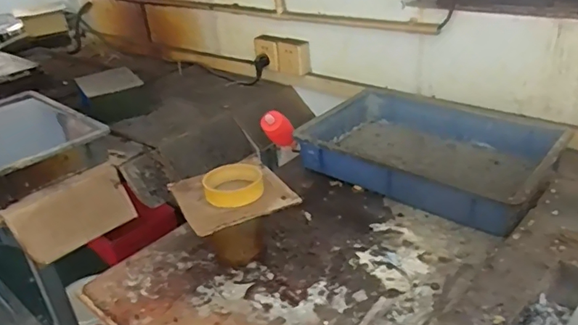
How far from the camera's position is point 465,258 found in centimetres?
74.9

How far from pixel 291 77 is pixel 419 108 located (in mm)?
422

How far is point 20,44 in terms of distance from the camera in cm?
202.6

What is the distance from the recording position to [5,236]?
2158 mm

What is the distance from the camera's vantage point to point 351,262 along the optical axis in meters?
0.767

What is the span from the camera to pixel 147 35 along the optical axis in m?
1.851

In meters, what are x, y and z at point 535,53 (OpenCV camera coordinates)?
(0.476, -0.211, 0.976)

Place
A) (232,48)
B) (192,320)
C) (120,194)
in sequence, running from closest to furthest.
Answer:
(192,320)
(120,194)
(232,48)

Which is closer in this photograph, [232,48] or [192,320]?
[192,320]

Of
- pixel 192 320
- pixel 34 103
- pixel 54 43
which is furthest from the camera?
pixel 54 43

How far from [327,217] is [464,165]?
1.009 ft

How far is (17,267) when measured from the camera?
2147 mm

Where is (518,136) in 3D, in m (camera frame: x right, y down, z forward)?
(0.442, -0.051, 0.973)

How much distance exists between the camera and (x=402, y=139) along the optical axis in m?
1.118

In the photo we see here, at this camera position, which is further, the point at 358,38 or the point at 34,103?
the point at 34,103

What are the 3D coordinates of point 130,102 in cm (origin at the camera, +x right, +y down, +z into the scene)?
(-41.4, -15.6, 132.1)

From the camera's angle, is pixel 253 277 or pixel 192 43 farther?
pixel 192 43

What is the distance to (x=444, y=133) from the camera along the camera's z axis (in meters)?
1.073

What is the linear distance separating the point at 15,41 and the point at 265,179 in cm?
171.3

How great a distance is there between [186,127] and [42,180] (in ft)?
1.074

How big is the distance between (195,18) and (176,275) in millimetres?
1057

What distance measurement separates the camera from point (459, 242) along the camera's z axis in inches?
30.77

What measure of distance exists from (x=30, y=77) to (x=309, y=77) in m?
0.812
